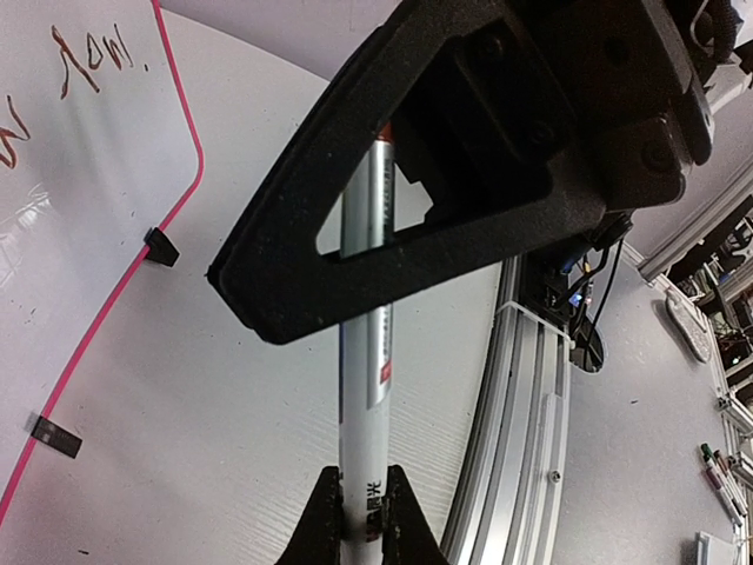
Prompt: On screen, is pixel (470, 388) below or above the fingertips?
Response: Above.

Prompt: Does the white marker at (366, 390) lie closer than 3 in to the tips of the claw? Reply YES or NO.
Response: YES.

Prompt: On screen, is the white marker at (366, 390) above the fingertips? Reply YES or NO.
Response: YES.

